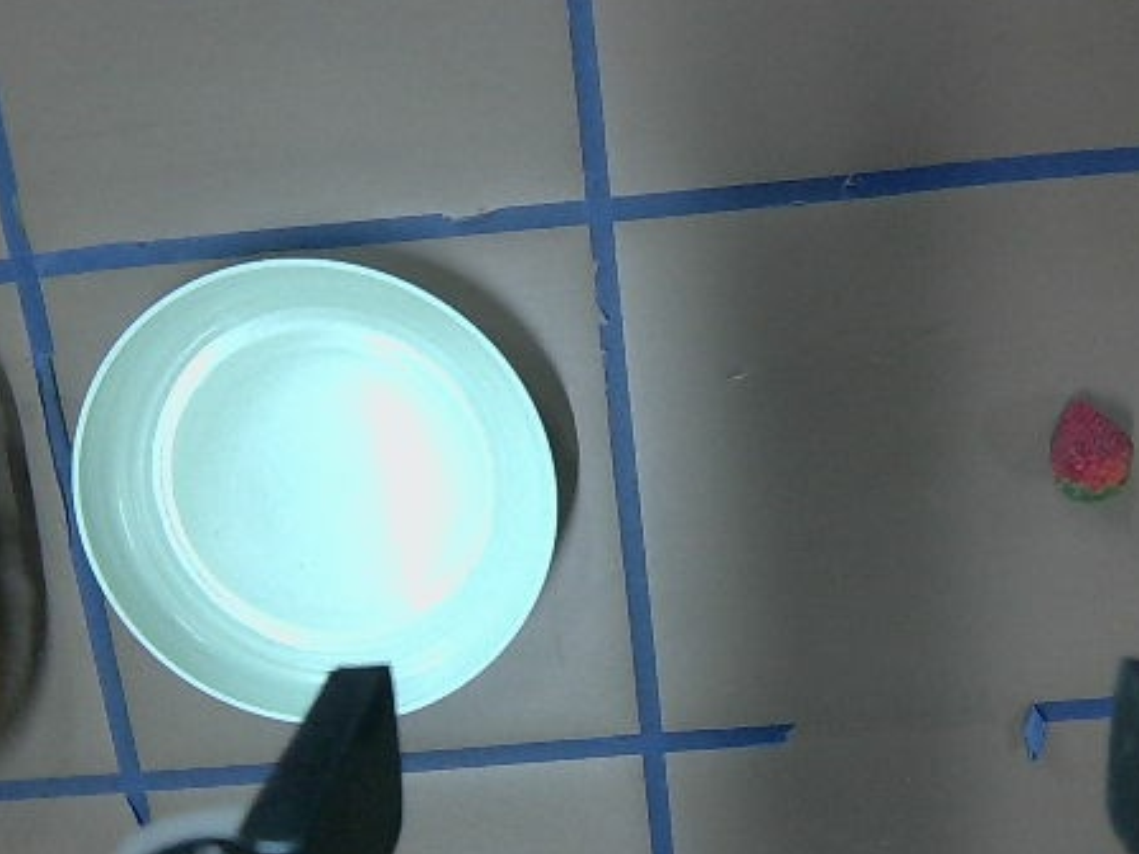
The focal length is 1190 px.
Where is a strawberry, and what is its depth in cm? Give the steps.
Position in the image: (1089, 443)
Edges: (1053, 437), (1128, 474)
Size in the image = √((1128 - 1053)² + (474 - 437)²) = 84 px
Actual size ≈ 3.2 cm
Distance = focal length × actual size / size in the image = 1190 × 3.2 / 84 = 45.3 cm
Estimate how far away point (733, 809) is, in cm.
53.5
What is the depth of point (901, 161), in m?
0.471
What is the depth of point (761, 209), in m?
0.476
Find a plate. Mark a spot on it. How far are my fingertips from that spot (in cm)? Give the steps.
Where the fingertips would meet: at (751, 695), depth ≈ 15.9 cm
Plate: at (316, 474), depth ≈ 49.7 cm
Ahead = object depth - fingertip depth = 49.7 - 15.9 = 33.8 cm
Right of the fingertips ≈ -15.7 cm
Down from the fingertips ≈ -1.1 cm
Distance = √(ahead² + right² + down²) = √(33.8² + (-15.7)² + (-1.1)²) = 37.3 cm
